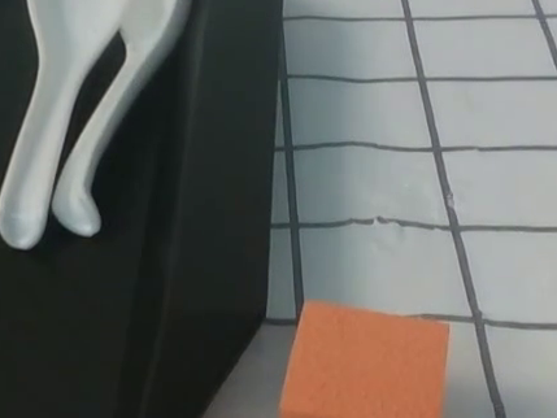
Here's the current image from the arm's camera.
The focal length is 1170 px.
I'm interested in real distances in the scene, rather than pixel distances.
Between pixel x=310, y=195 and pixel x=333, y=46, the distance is 8.3 centimeters.
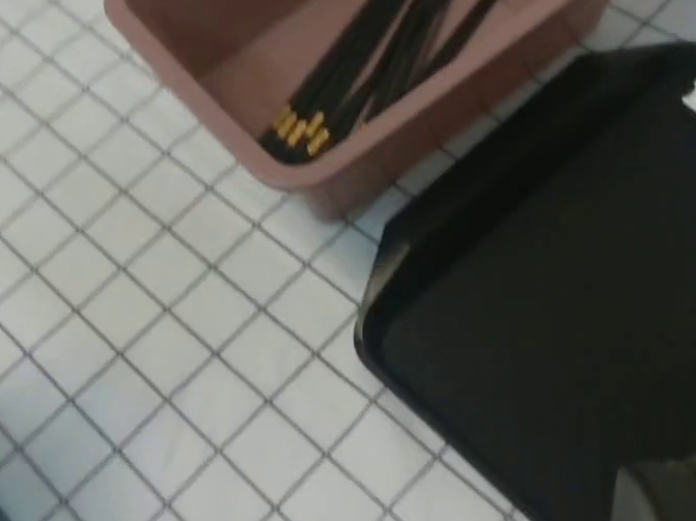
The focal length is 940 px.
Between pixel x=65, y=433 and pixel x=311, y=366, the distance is 15.0 centimeters.
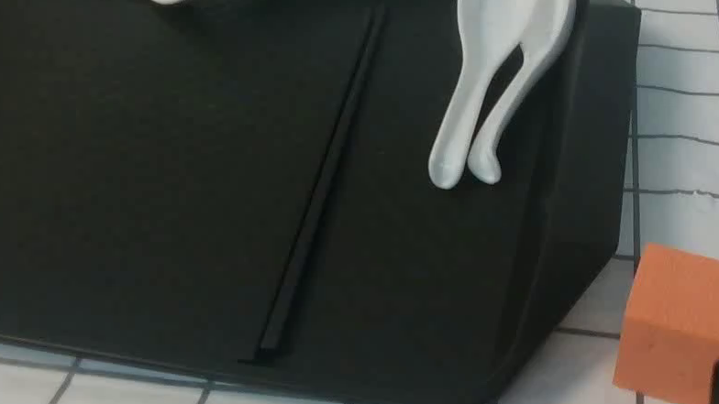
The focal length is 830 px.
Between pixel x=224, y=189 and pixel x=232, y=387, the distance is 9.5 centimeters.
